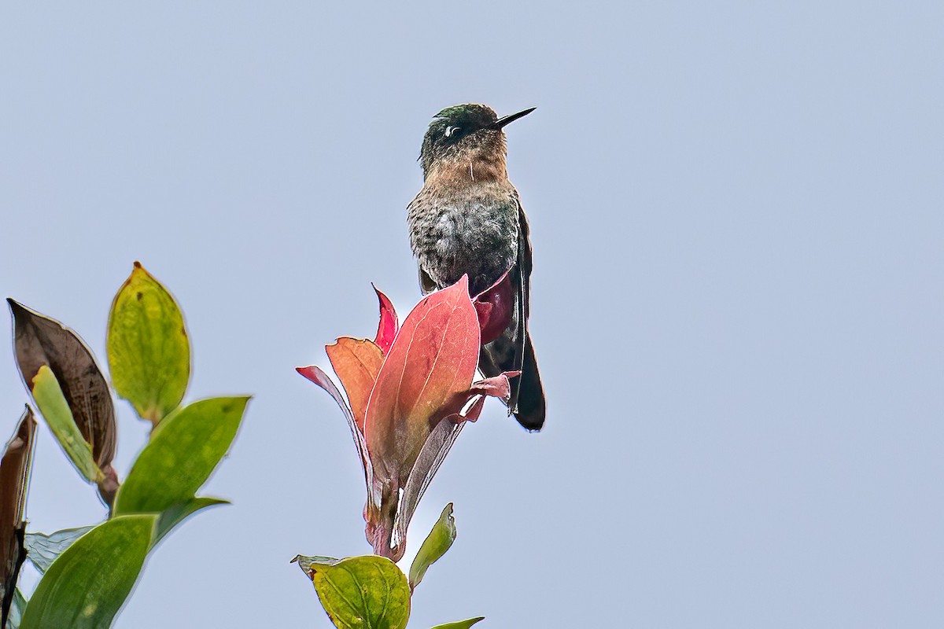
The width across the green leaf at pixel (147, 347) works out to 0.021 meters.
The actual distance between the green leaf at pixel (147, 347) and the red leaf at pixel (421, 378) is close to 0.070 meters.
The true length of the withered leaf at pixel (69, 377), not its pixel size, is 0.045 meters.
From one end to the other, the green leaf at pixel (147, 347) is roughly 0.041 meters.
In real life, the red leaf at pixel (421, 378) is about 0.055 meters long.
